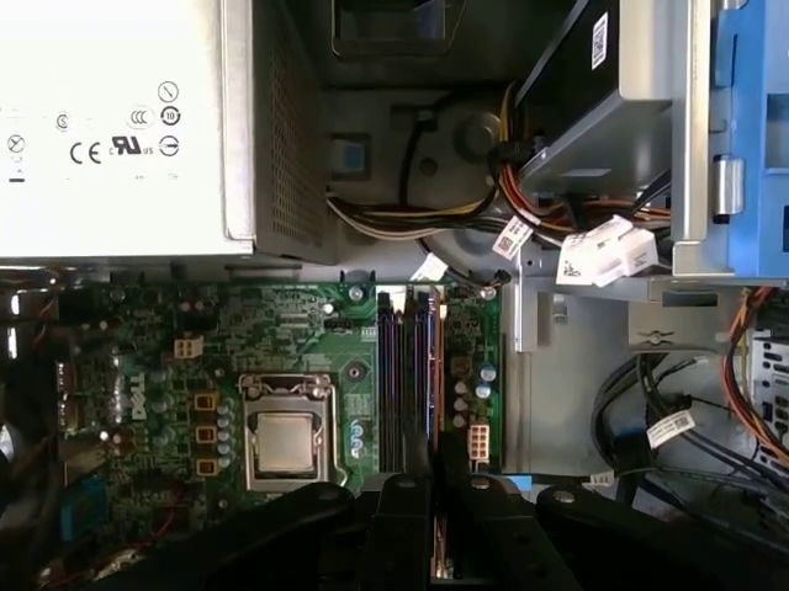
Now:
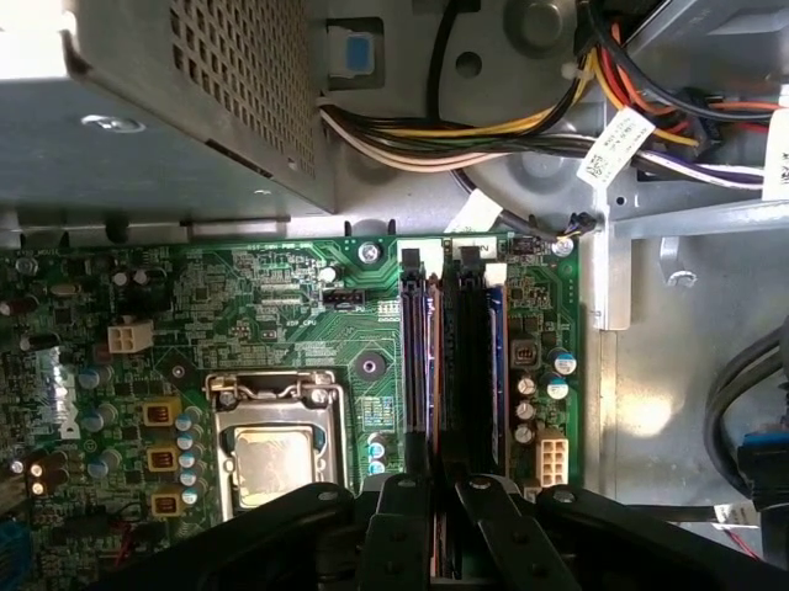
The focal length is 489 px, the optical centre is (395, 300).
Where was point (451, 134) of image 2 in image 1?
[415, 215]
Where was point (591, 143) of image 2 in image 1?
[503, 227]
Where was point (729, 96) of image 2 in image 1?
[601, 195]
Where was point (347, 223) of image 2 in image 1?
[341, 272]
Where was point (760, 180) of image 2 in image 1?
hidden
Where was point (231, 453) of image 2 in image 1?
[254, 431]
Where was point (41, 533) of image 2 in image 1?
[113, 488]
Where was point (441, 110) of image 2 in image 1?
[409, 197]
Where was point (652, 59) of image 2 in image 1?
[534, 183]
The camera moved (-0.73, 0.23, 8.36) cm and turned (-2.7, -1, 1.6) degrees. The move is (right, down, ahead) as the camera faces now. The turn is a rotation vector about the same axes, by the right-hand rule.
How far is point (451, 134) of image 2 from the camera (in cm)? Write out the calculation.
Match in image 1: (415, 215)
Lens distortion: small
Without the rotation = (415, 215) rotated by (2.7, 1, -1.6) degrees = (421, 190)
Disparity in y = 190 - 134 = 56 px
Pixels from centre = 190 - 300 = -110 px
Depth = (focal length * move down - pixels from centre * move ahead) / disparity = (489 * 0.23 - (-110) * 8.36) / 56 = (112.47 - (-919.6)) / 56 = 1032.07 / 56 = 18.4 cm
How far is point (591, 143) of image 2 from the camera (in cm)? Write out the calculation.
Match in image 1: (503, 227)
Lens distortion: small
Without the rotation = (503, 227) rotated by (2.7, 1, -1.6) degrees = (510, 200)
Disparity in x = 510 - 591 = -81 px
Pixels from centre = 510 - 395 = 115 px
Depth = (focal length * move right - pixels from centre * move ahead) / disparity = (489 * (-0.73) - 115 * 8.36) / (-81) = (-356.97 - 961.4) / (-81) = -1318.37 / (-81) = 16.3 cm
